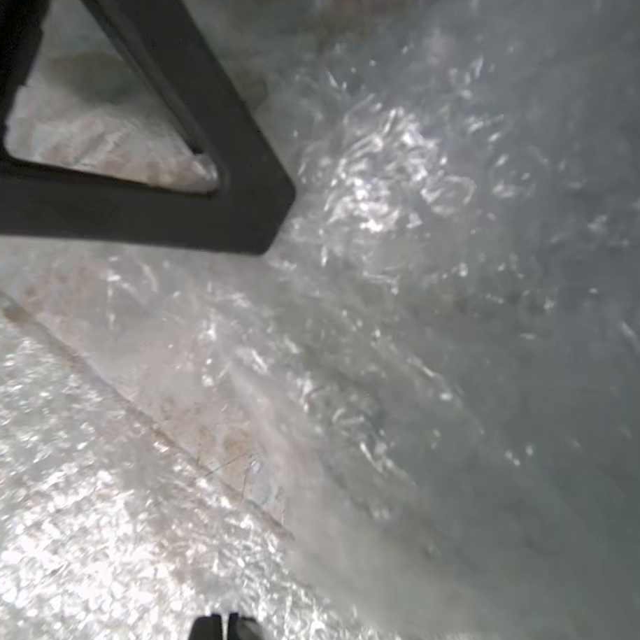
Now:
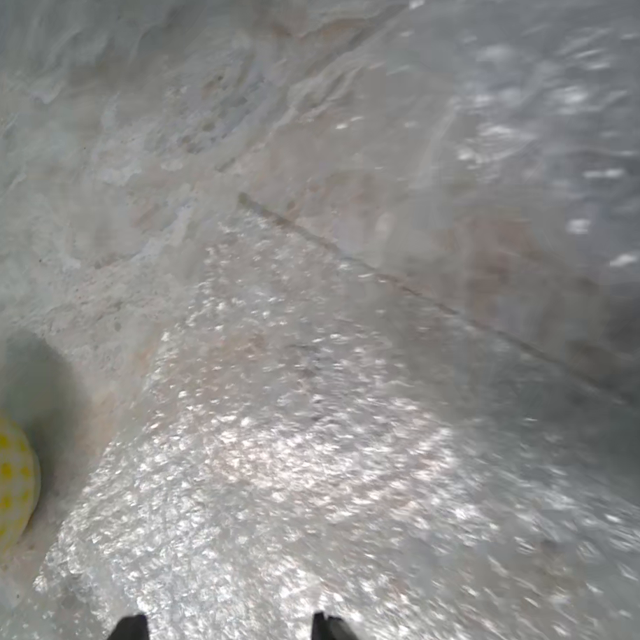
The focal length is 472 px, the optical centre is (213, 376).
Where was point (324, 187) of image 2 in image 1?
[72, 281]
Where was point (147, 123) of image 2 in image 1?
out of view
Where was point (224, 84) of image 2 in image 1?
out of view
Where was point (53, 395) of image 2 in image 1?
out of view
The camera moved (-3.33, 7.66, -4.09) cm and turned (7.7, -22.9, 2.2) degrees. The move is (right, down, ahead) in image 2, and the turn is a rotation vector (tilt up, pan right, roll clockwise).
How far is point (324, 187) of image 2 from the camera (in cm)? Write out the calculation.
Match in image 1: (72, 281)
Lens distortion: small, but non-square pixels can throw off triangulation
Depth by eye ≈ 22.6 cm
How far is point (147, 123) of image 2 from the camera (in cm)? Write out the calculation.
Match in image 1: out of view, so can't triangulate
Depth by eye ≈ 29.7 cm
